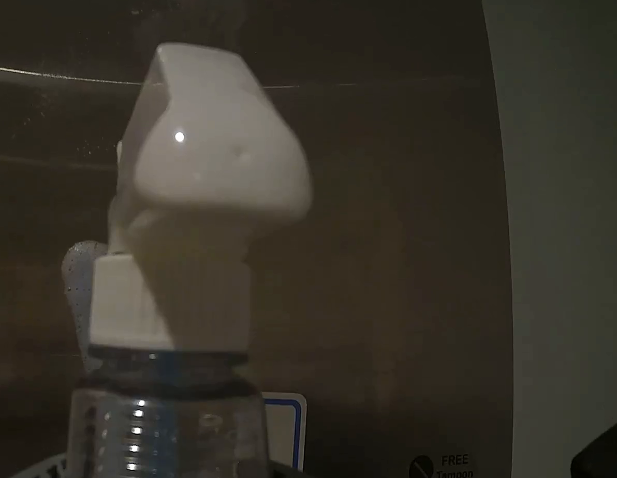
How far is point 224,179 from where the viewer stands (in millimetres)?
68

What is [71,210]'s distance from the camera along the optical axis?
8.15 inches

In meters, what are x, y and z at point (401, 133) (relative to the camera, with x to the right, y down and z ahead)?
(0.052, -0.058, 0.301)

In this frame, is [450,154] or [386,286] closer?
[386,286]

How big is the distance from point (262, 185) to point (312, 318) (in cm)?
19.0

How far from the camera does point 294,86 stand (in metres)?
0.273

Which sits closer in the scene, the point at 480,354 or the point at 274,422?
the point at 274,422

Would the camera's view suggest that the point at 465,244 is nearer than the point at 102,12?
No

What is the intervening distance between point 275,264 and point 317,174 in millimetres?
53

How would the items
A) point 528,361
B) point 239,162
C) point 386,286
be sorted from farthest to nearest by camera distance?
point 528,361, point 386,286, point 239,162

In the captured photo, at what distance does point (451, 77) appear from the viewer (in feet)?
1.077

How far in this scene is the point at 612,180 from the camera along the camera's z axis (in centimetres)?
49.3

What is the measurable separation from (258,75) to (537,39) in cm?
32.4

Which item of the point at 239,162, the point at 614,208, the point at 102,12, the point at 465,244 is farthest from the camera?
the point at 614,208

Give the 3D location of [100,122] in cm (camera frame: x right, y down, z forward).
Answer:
(-9.1, -5.5, 22.1)

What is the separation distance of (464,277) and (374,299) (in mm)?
62

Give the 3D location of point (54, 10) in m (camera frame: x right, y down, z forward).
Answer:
(-0.113, -0.111, 0.221)

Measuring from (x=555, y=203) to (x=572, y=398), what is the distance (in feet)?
0.514

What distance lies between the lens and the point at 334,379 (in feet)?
0.829

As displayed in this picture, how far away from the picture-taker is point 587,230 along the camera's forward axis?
460 millimetres

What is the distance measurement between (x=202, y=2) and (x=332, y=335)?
180 mm

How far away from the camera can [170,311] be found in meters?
0.083

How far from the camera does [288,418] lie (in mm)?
237
